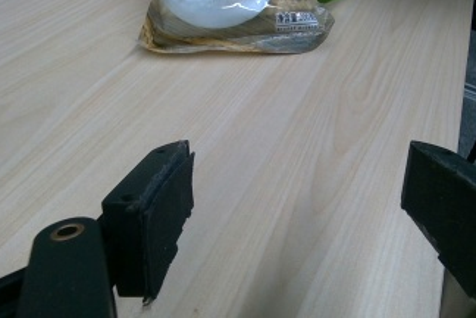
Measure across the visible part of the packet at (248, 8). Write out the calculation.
Actual span ~ 13.2 cm
Endpoints: (149, 8), (325, 8)
Span in pixels = 325 - 149 = 176 px
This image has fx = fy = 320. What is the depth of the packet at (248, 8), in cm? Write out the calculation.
Distance from the camera = focal length * actual span / span in pixels = 320 * 13.2 / 176 = 24.0 cm
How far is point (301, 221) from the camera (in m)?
0.165
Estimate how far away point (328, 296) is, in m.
0.144
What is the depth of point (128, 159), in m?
0.176
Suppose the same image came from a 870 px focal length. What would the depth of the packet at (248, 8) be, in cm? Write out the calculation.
Distance from the camera = focal length * actual span / span in pixels = 870 * 13.2 / 176 = 65.2 cm
